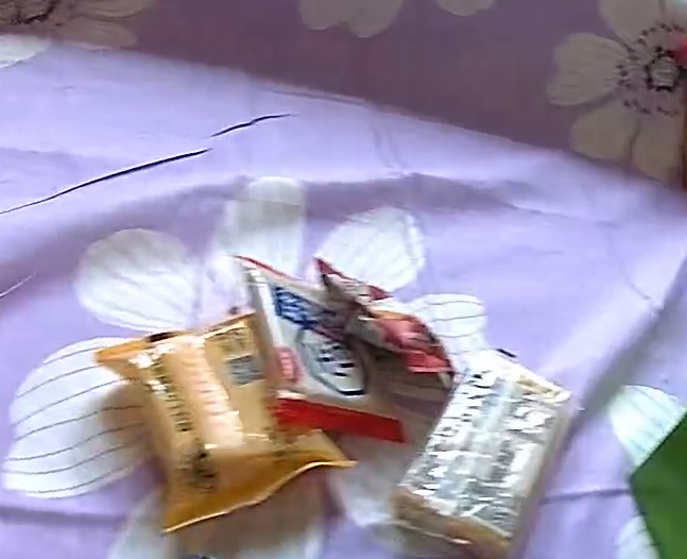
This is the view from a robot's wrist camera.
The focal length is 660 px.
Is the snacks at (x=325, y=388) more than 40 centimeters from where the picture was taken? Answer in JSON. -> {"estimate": false}
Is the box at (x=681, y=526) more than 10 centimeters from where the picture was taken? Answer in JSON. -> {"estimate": true}
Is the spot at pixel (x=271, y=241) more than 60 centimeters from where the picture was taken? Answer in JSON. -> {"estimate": false}
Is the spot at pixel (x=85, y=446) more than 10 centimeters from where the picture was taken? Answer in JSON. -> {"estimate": true}
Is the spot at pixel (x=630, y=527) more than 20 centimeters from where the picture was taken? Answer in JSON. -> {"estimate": true}
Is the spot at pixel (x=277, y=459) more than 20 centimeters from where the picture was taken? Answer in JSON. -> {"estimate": true}
